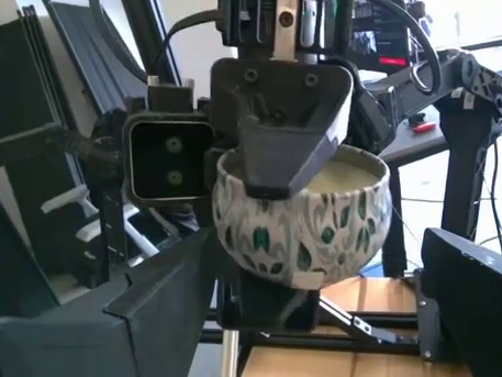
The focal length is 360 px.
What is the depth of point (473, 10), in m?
3.029
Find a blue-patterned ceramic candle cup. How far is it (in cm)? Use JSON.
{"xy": [302, 240], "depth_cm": 10.2}
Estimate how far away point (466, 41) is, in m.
3.118
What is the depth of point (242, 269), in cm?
12.0
